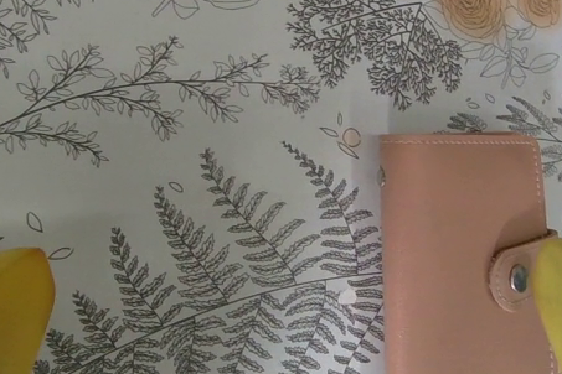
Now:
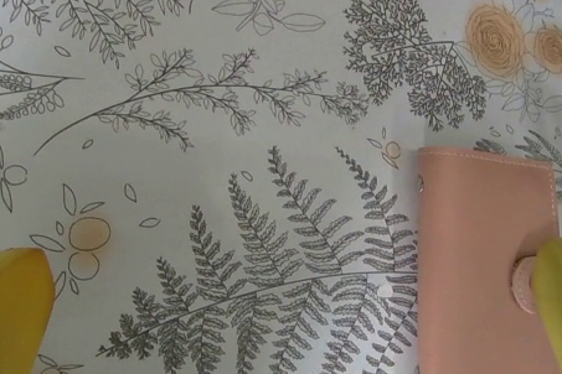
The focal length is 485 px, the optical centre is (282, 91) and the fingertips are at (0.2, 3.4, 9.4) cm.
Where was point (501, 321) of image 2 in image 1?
[478, 323]
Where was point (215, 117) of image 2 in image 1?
[132, 122]
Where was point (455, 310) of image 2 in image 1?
[424, 318]
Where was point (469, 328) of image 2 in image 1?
[440, 336]
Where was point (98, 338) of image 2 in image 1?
out of view
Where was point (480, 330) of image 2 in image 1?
[454, 335]
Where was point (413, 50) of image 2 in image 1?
[373, 17]
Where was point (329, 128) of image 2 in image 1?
[273, 120]
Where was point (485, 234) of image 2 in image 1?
[458, 229]
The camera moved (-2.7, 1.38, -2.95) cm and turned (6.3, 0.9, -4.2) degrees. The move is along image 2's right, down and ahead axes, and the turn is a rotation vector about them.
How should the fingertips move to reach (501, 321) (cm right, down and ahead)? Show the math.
In image 1: (478, 323)
Lens distortion: small
With the camera's turn undone = (478, 323) rotated by (-6.3, -0.9, 4.2) degrees = (461, 405)
Parallax in y = 405 - 321 = 84 px
Pixels from centre = 405 - 91 = 314 px
Depth = (focal length · move down - pixels from centre · move ahead) / parallax = (485 · 1.38 - 314 · (-2.95)) / 84 = (669.3 - (-926.3)) / 84 = 1595.6 / 84 = 19.0 cm
Right of the camera ≈ 8.7 cm
Down from the camera ≈ 9.2 cm
From the fingertips = (right, down, depth) - fingertips = (8.7, 9.2, 19.0) - (0.2, 3.4, 9.4) = (8.5, 5.8, 9.6) cm
Between the fingers? no
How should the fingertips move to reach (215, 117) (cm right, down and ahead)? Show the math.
In image 1: (132, 122)
Lens distortion: small
With the camera's turn undone = (132, 122) rotated by (-6.3, -0.9, 4.2) degrees = (118, 165)
Parallax in x = 118 - 215 = -97 px
Pixels from centre = 118 - 282 = -164 px
Depth = (focal length · move right - pixels from centre · move ahead) / parallax = (485 · (-2.7) - (-164) · (-2.95)) / (-97) = (-1309.5 - 483.8) / (-97) = -1793.3 / (-97) = 18.5 cm
Right of the camera = (x - centre x) · depth / focal length = (215 - 282) · 18.5 / 485 = -2.6 cm
Down from the camera = (y - centre y) · depth / focal length = (117 - 91) · 18.5 / 485 = 1.0 cm
From the fingertips = (right, down, depth) - fingertips = (-2.6, 1.0, 18.5) - (0.2, 3.4, 9.4) = (-2.8, -2.4, 9.1) cm
Between the fingers? no
